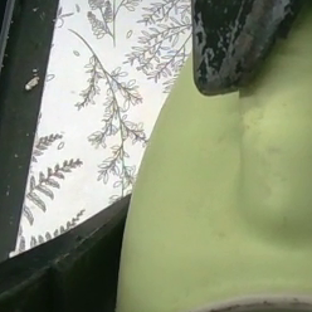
1. Compute the depth of the spot at pixel <18, 161> in camera coordinates. Give it in millimeters. Format: JSON
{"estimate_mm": 349}
2. Compute the depth of the spot at pixel <204, 45> in camera coordinates. Give it in millimeters. Format: JSON
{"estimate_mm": 82}
3. Compute the depth of the spot at pixel <41, 48> in camera coordinates. Give it in millimeters. Format: JSON
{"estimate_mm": 362}
4. Compute the depth of the spot at pixel <89, 293> in camera coordinates. Give it in millimeters. Format: JSON
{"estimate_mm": 105}
5. Compute the depth of the spot at pixel <197, 302> in camera coordinates. Give it in millimeters. Format: JSON
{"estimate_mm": 76}
6. Compute the depth of the spot at pixel <279, 67> in camera coordinates. Give it in millimeters. Format: JSON
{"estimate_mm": 78}
7. Depth to the spot at pixel <35, 108>, please. Give it in millimeters. Format: JSON
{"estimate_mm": 354}
